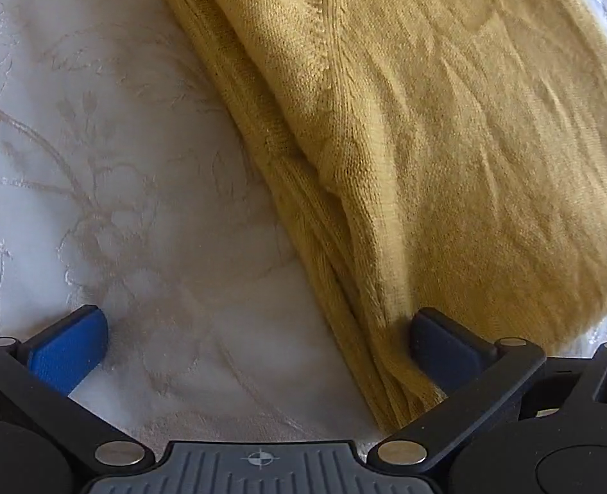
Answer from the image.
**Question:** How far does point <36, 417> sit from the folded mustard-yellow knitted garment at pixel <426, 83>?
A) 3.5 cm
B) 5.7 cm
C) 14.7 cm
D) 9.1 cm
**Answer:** C)

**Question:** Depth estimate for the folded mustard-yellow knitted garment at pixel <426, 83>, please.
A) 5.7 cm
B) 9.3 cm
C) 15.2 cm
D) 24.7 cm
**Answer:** C)

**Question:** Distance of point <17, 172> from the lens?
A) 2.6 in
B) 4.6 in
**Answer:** B)

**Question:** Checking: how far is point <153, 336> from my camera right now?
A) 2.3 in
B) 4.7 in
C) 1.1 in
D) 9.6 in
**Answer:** B)

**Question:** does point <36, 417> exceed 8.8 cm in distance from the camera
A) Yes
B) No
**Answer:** B)

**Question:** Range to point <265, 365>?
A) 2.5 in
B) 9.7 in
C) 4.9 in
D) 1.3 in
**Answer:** C)

